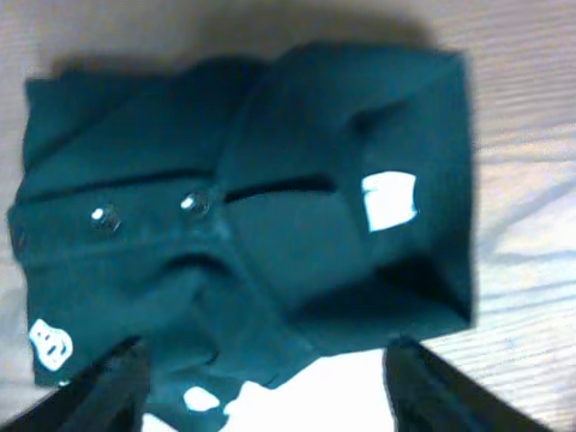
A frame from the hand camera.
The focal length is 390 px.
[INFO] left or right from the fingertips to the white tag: right
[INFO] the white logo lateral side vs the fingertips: left
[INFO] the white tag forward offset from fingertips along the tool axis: 12.9 cm
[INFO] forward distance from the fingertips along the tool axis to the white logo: 7.2 cm
